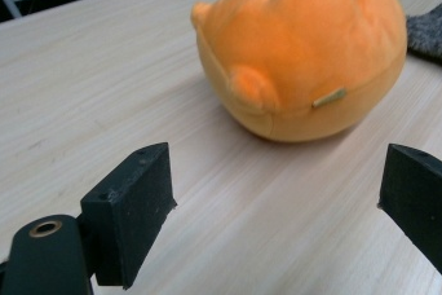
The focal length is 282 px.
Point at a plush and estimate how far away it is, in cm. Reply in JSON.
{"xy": [301, 56], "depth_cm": 14.7}
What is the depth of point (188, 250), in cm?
16.2
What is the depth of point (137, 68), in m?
0.29
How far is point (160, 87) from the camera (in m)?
0.27
